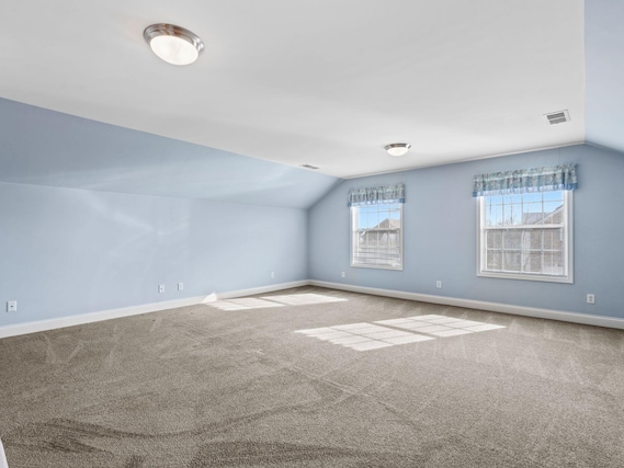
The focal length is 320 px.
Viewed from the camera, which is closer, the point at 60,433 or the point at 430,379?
the point at 60,433

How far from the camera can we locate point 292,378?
8.78 feet

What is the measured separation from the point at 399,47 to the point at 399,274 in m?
4.46

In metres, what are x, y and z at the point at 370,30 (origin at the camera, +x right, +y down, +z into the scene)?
(0.34, -1.21, 1.92)

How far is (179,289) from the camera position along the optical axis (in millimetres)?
5278

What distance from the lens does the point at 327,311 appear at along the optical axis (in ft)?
16.2

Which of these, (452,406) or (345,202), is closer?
(452,406)

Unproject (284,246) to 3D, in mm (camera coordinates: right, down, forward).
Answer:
(-606, 265, 7040)

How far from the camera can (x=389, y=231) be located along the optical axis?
6.23 metres

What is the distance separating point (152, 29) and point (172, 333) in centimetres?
318

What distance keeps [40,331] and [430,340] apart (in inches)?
183

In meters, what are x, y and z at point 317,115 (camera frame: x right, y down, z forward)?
(0.05, -1.20, 3.27)

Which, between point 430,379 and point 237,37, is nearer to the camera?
point 237,37

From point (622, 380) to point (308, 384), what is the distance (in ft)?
8.33

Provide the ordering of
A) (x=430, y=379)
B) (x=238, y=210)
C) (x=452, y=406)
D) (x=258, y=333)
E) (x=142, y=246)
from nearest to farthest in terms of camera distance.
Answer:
(x=452, y=406) → (x=430, y=379) → (x=258, y=333) → (x=142, y=246) → (x=238, y=210)

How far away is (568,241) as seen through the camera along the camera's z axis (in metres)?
4.37

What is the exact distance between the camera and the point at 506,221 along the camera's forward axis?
194 inches

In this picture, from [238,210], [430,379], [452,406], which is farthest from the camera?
[238,210]

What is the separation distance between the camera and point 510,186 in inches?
187

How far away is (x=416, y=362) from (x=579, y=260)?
116 inches

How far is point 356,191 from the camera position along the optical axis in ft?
21.5

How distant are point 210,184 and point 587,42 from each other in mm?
4586

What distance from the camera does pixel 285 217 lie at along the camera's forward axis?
7072mm
